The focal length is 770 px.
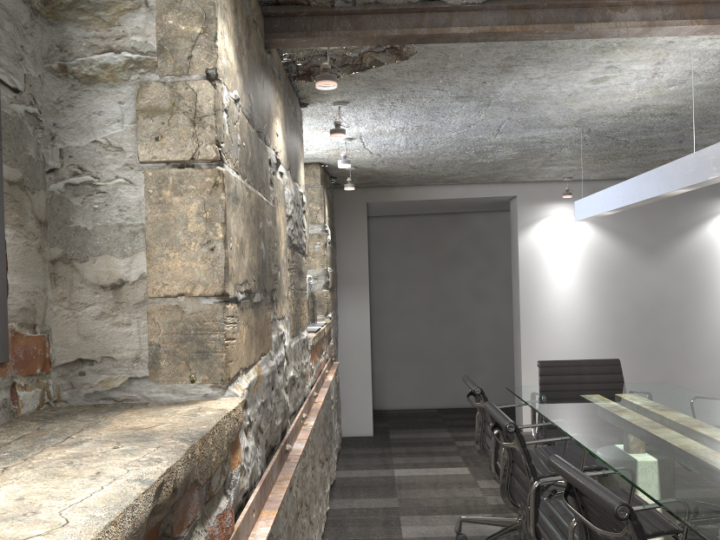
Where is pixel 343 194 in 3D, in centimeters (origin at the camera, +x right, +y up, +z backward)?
(-14, 64, -664)

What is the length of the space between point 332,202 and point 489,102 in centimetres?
286

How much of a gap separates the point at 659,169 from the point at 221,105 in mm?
2069

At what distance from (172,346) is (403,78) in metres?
1.95

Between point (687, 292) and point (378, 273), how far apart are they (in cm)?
298

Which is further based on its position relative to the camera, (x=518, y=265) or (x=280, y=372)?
(x=518, y=265)

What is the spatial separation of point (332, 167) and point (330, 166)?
0.09 m

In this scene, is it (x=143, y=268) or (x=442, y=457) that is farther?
(x=442, y=457)

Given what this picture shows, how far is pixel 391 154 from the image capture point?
5030 mm

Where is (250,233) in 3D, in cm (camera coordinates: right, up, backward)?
(-27, 9, -191)

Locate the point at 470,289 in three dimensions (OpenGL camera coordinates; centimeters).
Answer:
(114, -20, -797)

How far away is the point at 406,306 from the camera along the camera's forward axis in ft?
26.2

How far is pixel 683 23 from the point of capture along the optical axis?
7.72 feet

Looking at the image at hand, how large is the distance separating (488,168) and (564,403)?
2.54m

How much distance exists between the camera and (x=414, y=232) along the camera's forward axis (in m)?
7.99

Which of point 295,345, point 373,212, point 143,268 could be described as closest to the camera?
point 143,268

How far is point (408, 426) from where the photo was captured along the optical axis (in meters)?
6.99

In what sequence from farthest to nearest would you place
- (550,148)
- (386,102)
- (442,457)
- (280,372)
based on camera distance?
(442,457) > (550,148) > (386,102) > (280,372)

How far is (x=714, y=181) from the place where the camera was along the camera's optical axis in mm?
2656

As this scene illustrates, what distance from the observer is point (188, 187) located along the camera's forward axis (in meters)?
1.59

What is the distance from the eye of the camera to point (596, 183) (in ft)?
21.7

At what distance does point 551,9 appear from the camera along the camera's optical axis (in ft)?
7.87

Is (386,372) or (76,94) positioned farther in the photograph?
(386,372)
